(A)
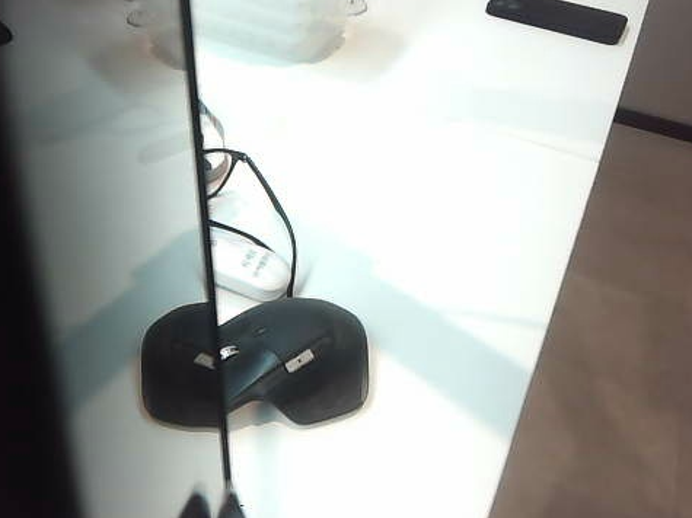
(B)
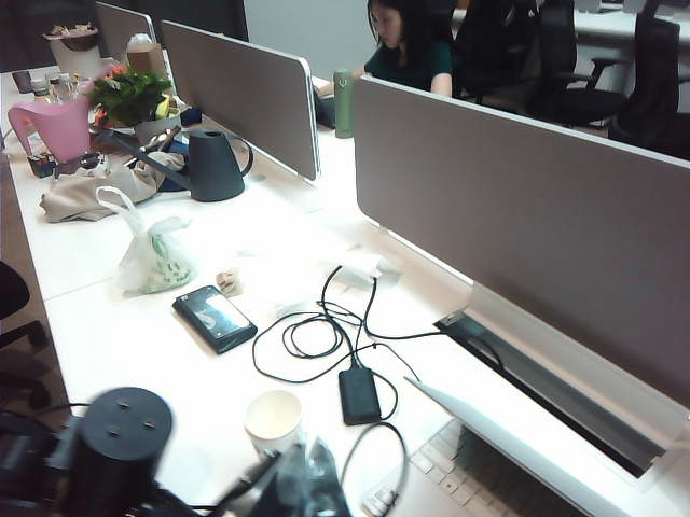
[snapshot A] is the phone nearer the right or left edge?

Right.

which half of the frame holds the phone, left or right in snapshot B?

Left.

